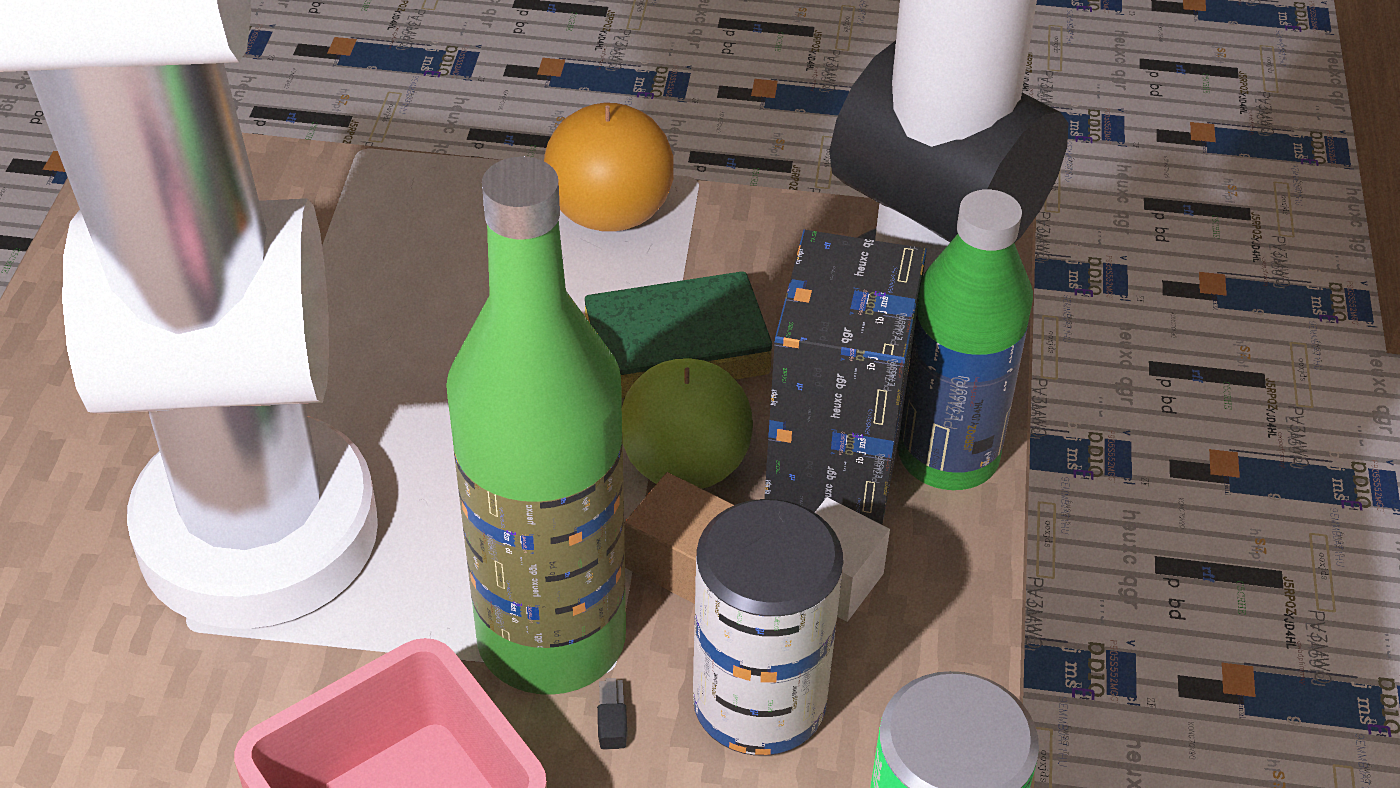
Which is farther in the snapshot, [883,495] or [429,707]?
[883,495]

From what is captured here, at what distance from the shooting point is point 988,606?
98.2 cm

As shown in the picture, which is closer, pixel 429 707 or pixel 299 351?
pixel 299 351

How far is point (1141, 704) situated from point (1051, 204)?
2.361 feet

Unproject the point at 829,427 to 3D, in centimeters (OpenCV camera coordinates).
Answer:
(6.6, 1.7, 96.5)

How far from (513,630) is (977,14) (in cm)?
37.0

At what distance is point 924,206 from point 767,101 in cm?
147.1

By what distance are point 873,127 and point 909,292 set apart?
10.2 cm

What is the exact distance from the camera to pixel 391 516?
3.331 ft

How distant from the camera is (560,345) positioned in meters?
0.790

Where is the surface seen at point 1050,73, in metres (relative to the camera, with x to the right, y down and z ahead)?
(0.459, -0.420, 2.488)

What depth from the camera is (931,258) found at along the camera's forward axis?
3.399ft

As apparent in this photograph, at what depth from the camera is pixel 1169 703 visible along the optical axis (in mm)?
1826

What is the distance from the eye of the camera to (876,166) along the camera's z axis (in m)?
1.003

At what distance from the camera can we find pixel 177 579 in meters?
0.943

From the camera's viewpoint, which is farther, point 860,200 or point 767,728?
point 860,200

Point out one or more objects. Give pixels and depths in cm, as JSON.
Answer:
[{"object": "can", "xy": [765, 625], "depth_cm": 83.6}, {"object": "sponge", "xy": [683, 326], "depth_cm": 107.9}]

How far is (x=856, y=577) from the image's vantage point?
0.952 meters
